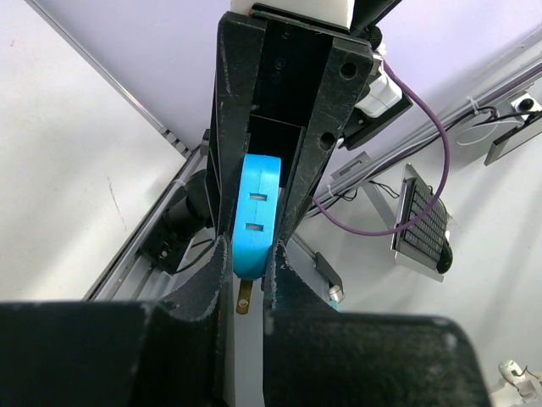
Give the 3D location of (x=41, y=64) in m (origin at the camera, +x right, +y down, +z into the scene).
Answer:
(-0.388, -0.240, 0.555)

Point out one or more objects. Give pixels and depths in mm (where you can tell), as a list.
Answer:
- brass prong (244, 297)
- plug (256, 213): 139 mm

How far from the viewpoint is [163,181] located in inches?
25.52

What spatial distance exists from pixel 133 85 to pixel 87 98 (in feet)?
0.582

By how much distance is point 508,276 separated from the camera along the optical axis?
1.071m

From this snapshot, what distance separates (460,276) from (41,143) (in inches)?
46.67

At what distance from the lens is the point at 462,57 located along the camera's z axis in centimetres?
67.3

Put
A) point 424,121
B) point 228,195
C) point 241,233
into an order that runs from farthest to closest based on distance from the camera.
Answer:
point 424,121, point 228,195, point 241,233

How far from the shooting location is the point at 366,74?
149 millimetres

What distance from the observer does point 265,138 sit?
0.619 feet

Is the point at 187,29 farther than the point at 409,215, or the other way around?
the point at 187,29

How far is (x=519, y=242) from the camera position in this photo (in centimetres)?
99.5

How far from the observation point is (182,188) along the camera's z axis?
2.185ft

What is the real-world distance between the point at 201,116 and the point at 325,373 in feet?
2.629

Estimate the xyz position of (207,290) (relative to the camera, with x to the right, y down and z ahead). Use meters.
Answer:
(-0.016, 0.022, 0.086)

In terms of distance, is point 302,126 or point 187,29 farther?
point 187,29

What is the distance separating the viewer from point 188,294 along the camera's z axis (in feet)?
0.276

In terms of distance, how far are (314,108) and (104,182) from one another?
18.51 inches
